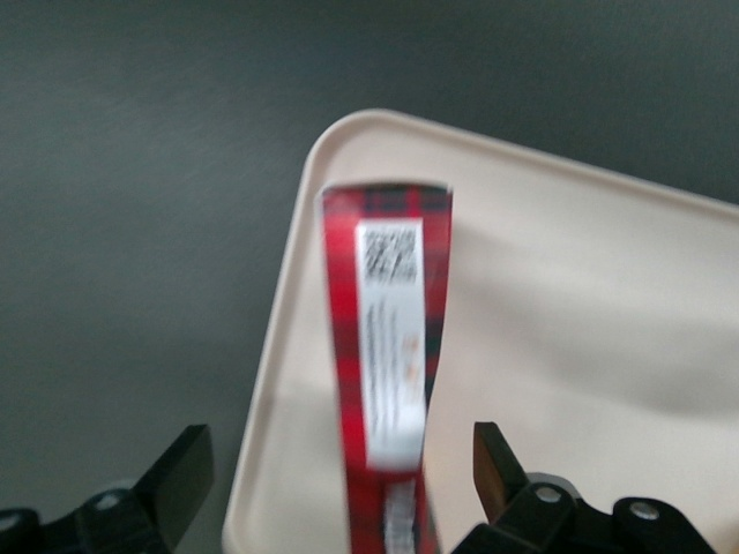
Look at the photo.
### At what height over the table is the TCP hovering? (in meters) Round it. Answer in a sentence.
I'd estimate 0.08 m.

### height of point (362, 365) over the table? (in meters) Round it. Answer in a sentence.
It's 0.11 m up.

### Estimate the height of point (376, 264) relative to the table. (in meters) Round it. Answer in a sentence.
Its height is 0.11 m.

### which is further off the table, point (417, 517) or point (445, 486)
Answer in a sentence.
It's point (417, 517).

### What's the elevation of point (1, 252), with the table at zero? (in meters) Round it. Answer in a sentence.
It's 0.00 m up.

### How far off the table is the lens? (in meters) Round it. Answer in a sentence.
It's 0.24 m up.

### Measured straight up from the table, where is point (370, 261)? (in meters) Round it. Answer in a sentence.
Its height is 0.11 m.

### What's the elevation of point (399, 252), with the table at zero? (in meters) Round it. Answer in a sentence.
Its height is 0.11 m.

